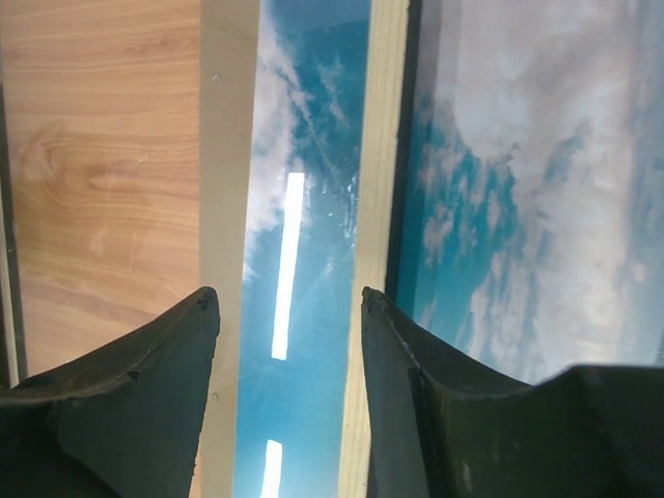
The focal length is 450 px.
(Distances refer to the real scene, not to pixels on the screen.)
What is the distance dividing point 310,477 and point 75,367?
0.681ft

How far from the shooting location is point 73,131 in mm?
294

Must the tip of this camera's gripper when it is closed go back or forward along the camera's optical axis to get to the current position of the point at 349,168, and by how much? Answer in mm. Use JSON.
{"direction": "forward", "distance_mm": 65}

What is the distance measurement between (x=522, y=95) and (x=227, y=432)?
0.24m

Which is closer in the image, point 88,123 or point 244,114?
point 244,114

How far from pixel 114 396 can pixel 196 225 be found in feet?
0.67

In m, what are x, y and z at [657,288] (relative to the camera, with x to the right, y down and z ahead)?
(0.121, 0.015, 0.174)

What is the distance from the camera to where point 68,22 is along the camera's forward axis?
0.915ft

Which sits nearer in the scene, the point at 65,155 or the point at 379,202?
the point at 379,202

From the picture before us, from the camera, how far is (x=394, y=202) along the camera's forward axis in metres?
0.19

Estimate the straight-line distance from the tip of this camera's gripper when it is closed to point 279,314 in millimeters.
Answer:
97

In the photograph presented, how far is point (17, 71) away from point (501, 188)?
34.0 centimetres

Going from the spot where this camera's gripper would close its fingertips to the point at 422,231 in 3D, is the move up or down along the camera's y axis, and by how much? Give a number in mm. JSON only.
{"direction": "up", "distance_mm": 25}

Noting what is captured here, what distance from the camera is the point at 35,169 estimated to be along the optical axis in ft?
1.04

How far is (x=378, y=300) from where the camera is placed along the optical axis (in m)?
0.13

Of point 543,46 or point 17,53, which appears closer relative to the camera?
point 543,46

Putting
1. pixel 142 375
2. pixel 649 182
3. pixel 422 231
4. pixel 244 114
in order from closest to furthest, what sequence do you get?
pixel 142 375 < pixel 649 182 < pixel 422 231 < pixel 244 114

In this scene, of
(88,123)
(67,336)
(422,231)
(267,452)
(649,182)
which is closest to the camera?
(649,182)

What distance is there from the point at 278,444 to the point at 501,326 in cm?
14.5

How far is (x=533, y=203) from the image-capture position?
7.30 inches

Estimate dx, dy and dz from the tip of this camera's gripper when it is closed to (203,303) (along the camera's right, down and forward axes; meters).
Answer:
(-0.021, -0.001, -0.023)

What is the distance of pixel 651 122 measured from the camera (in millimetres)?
166

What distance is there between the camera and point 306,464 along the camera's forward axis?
252 mm

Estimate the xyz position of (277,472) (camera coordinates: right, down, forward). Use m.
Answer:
(-0.033, 0.133, 0.262)

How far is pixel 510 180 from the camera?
0.614 feet

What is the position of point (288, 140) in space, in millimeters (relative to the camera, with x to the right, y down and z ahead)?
(-22, -55, 224)

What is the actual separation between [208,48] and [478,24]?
0.14m
